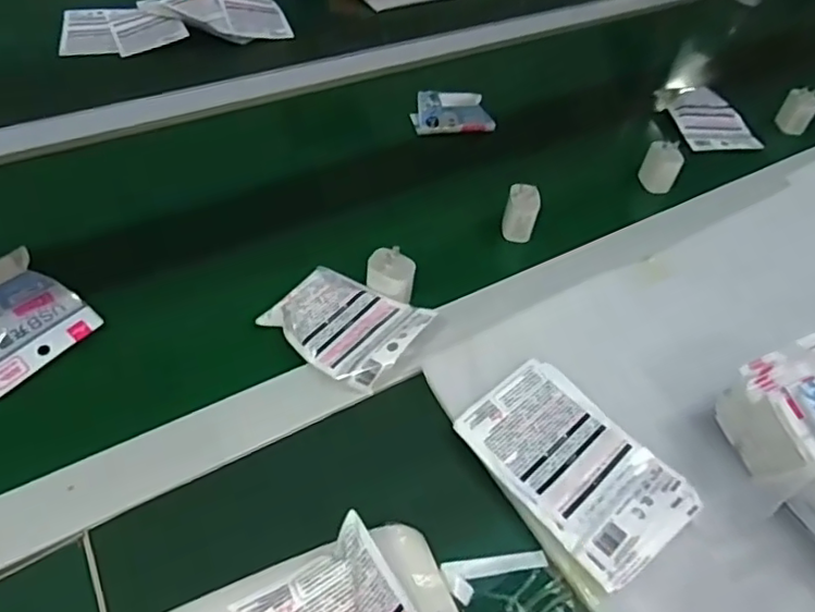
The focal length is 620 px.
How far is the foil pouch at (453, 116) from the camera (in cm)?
80.9
